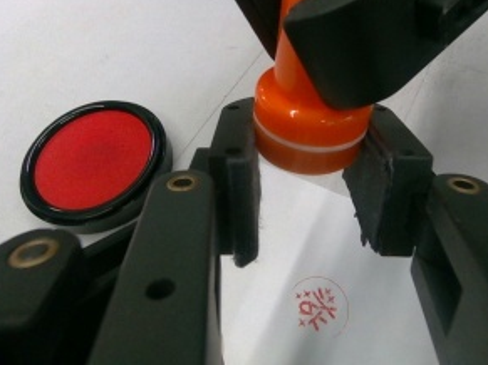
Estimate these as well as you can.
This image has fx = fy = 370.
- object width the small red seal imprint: 2.0 centimetres
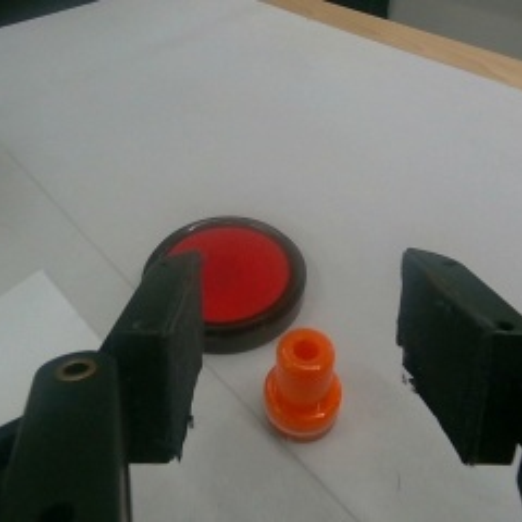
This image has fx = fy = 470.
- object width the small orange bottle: 2.5 centimetres
